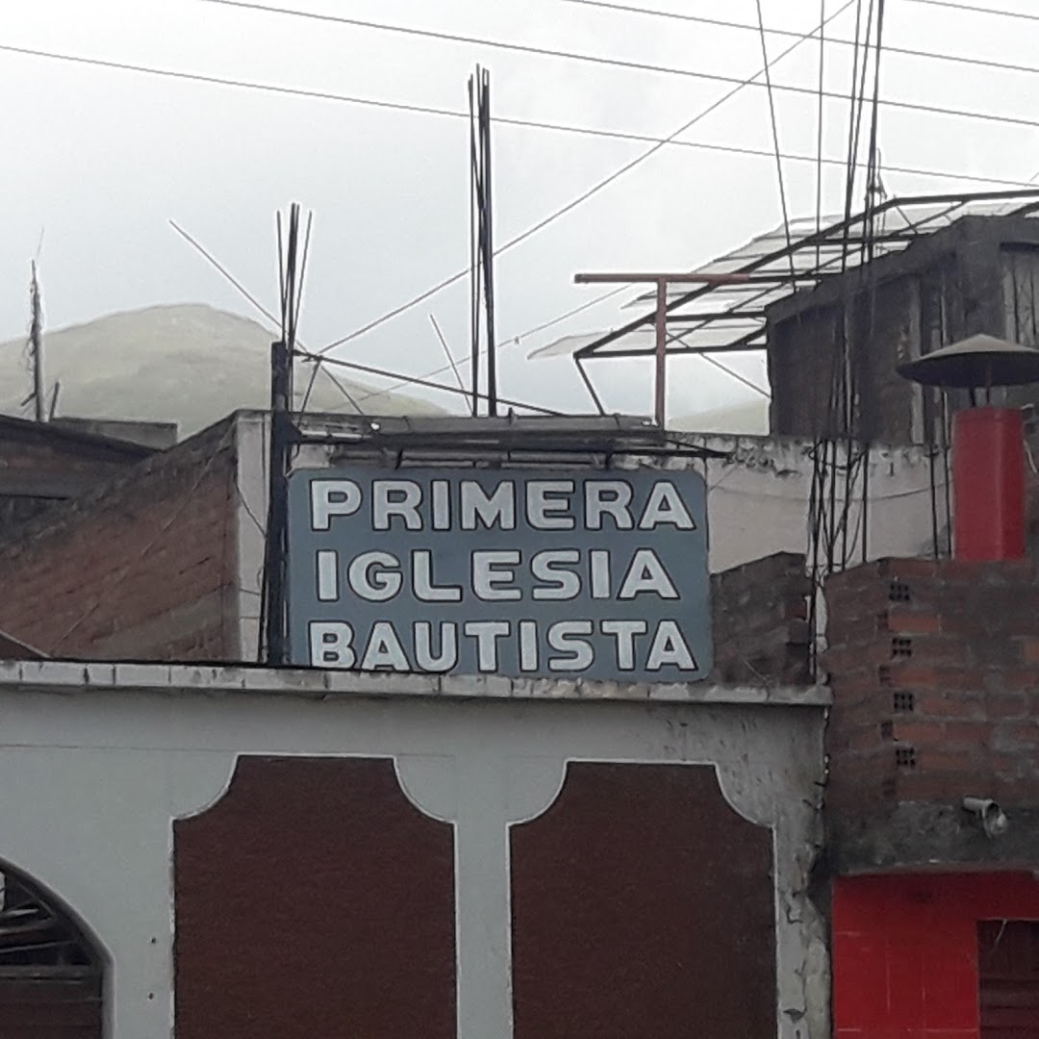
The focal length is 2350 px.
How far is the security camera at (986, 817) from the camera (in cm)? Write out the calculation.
Edge pixels: (967, 796), (1002, 834)
True size ≈ 23.9 cm
Apparent size = √((1002 - 967)² + (834 - 796)²) = 52 px
Distance from the camera = focal length · true size / apparent size = 2350 · 23.9 / 52 = 1080.1 cm
